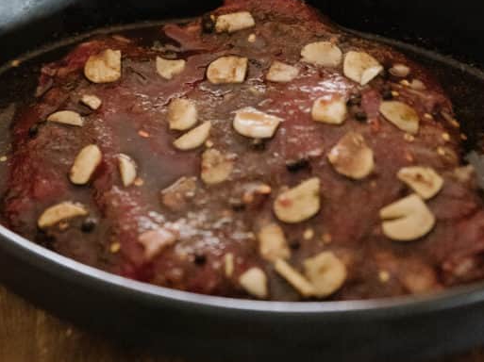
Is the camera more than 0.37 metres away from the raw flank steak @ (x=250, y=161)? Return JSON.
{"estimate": true}
